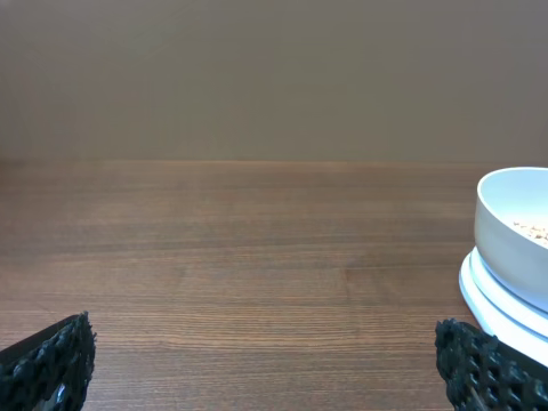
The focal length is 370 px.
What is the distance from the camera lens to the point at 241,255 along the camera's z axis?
395mm

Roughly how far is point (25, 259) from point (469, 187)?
575 millimetres

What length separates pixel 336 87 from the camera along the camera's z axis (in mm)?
560

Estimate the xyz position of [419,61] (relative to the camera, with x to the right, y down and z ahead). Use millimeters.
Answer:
(215, -213, 543)

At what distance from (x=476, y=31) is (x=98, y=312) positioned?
0.59 meters

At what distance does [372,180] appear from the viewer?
55.6 cm

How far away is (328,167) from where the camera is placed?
23.45 inches

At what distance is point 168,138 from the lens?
594 mm

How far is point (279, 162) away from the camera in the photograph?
2.005 feet

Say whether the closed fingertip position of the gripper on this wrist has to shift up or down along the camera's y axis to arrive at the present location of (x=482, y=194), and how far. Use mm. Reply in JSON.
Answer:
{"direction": "up", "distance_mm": 44}

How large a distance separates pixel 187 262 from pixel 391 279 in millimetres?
206

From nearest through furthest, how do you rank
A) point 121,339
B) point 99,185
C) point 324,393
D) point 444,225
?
point 324,393 < point 121,339 < point 444,225 < point 99,185

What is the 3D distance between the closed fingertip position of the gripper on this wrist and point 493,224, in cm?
24.3

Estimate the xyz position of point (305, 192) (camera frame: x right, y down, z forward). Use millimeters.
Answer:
(44, -18, 520)

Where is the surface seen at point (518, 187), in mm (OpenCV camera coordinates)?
(235, -17, 351)

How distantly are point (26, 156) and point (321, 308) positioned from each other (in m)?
0.55

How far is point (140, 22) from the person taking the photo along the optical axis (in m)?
0.51

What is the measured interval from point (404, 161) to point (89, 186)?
1.618 feet

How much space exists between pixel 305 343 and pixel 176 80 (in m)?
0.43

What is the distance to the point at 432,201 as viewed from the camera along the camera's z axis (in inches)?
19.78

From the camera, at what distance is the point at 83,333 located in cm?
9.0

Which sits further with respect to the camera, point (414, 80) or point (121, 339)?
point (414, 80)

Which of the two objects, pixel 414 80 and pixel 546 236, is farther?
pixel 414 80

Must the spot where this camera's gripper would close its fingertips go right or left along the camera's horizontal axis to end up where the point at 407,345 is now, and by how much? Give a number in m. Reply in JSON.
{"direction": "right", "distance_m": 0.107}

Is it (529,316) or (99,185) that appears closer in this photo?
(529,316)

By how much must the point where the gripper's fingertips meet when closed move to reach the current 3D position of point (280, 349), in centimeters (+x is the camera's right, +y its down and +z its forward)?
(0.5, 7.9, 19.5)

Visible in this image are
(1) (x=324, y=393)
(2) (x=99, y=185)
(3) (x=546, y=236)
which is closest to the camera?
(1) (x=324, y=393)
